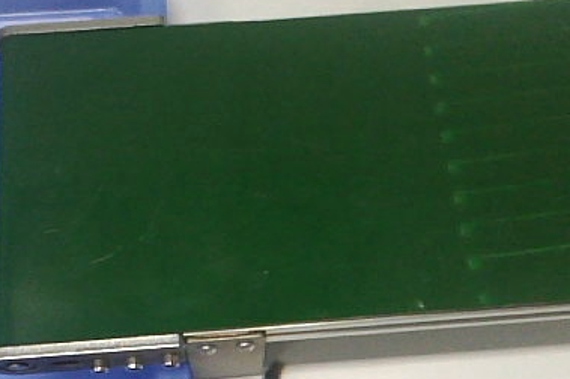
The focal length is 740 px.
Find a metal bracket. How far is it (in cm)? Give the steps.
Position in the image: (214, 354)
Edge pixels: (186, 356), (265, 353)
Size in pixels = √((265 − 186)² + (356 − 353)²) = 79 px
Physical size ≈ 3.4 cm
Distance = focal length × physical size / size in pixels = 740 × 3.4 / 79 = 31.8 cm
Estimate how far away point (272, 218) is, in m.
0.311
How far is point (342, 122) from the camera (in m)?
0.327
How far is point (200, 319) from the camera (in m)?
0.296
